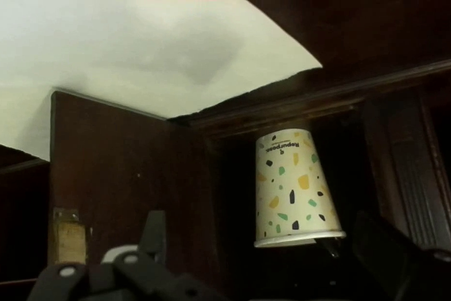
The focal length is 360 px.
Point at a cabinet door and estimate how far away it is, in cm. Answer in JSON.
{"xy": [110, 166], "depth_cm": 27.4}
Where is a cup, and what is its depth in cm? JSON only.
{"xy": [290, 189], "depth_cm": 33.4}
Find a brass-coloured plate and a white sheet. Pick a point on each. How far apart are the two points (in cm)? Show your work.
Brass-coloured plate: pixel (71, 240), depth ≈ 22.9 cm
White sheet: pixel (27, 43), depth ≈ 22.3 cm
Gap across the image ≈ 12.7 cm
Depth gap = 22.9 - 22.3 = 0.6 cm
Straight-line distance = √(gap across the image² + depth gap²) = √(12.7² + 0.6²) = 12.7 cm
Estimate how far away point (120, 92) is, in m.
0.291
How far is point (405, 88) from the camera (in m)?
0.301
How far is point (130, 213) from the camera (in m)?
0.275
